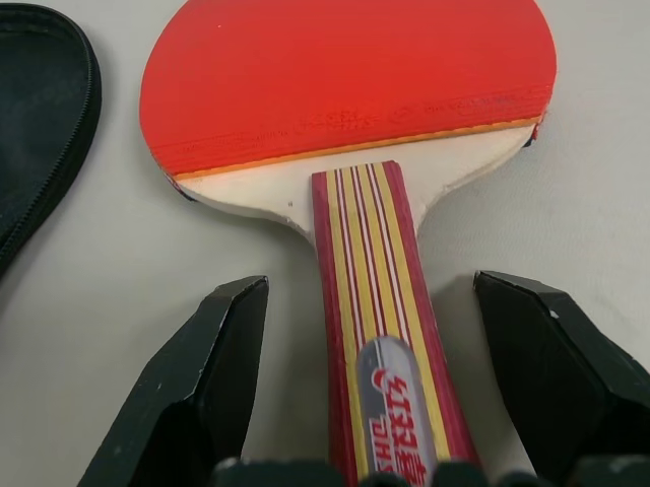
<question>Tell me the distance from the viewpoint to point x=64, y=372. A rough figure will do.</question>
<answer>0.11 m</answer>
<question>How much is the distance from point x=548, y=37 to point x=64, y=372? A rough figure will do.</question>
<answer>0.17 m</answer>
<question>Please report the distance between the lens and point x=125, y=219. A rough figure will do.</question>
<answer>0.13 m</answer>
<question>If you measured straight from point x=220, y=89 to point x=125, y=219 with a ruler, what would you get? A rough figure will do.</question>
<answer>0.05 m</answer>
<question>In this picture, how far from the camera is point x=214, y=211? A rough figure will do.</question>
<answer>0.13 m</answer>
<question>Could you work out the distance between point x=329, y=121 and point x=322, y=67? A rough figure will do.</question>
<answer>0.02 m</answer>
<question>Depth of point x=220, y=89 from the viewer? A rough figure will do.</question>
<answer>0.13 m</answer>
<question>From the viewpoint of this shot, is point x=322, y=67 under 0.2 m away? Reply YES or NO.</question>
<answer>YES</answer>
